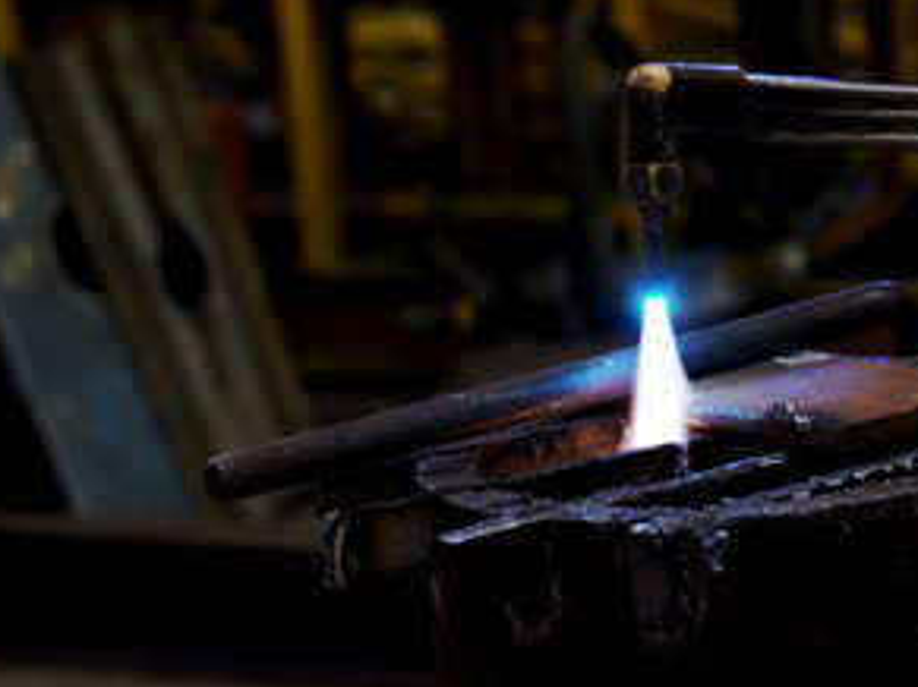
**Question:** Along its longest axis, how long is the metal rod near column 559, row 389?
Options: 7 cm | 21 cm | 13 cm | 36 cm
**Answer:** 36 cm

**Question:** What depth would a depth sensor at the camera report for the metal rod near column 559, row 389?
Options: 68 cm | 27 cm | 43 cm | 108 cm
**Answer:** 108 cm

